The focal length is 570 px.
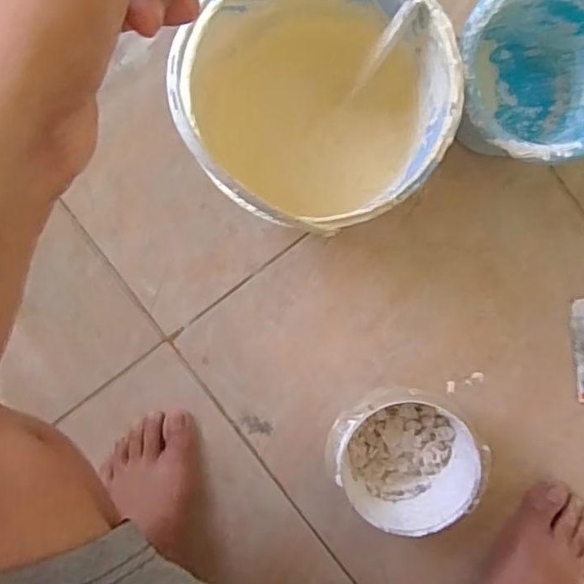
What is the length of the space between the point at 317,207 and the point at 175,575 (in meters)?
0.34

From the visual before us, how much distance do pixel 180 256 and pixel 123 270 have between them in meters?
0.06

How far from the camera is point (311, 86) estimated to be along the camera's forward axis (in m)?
0.50

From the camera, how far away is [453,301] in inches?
22.31

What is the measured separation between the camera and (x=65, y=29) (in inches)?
6.17

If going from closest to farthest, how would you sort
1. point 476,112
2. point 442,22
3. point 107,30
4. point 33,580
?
point 107,30 → point 33,580 → point 442,22 → point 476,112

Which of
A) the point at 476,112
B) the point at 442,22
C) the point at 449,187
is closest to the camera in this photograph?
the point at 442,22

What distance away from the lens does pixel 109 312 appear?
0.57 meters

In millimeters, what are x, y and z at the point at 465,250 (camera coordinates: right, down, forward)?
(168, -41, 558)

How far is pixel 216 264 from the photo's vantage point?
0.56 meters

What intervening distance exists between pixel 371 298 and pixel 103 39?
0.43m

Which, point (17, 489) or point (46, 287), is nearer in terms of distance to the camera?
point (17, 489)

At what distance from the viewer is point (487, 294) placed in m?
0.57

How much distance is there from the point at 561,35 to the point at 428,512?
17.30 inches

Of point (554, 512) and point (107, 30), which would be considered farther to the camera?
point (554, 512)

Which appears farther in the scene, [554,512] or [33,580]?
[554,512]

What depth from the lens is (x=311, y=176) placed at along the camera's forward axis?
21.33 inches

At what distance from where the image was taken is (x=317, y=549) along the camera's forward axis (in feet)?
1.99

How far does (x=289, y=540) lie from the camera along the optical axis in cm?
60.8

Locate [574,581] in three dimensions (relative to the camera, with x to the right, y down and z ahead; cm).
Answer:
(27.2, 27.8, 57.8)

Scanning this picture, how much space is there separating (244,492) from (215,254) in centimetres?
24.9

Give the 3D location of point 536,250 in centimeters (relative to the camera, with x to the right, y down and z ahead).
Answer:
(23.7, -4.1, 56.3)

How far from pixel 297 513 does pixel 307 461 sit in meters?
0.06
